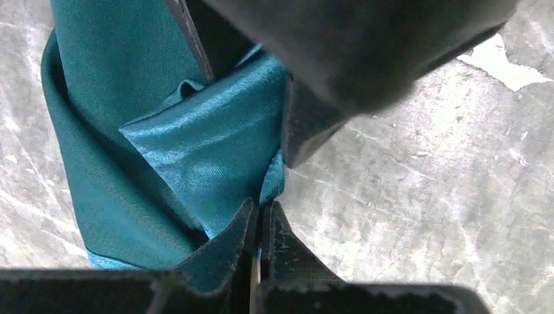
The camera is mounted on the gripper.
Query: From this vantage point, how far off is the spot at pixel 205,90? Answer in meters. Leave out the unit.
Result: 0.134
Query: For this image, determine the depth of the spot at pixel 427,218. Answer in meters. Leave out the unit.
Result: 0.176
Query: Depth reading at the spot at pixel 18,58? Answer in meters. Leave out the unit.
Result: 0.167
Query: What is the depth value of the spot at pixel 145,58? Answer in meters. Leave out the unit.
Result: 0.153
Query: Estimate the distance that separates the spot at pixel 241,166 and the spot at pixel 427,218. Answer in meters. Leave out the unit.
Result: 0.092
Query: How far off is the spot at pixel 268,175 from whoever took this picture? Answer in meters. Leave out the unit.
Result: 0.146
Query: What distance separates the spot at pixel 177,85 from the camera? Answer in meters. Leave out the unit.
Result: 0.155
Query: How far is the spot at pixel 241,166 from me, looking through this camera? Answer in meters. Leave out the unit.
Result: 0.143
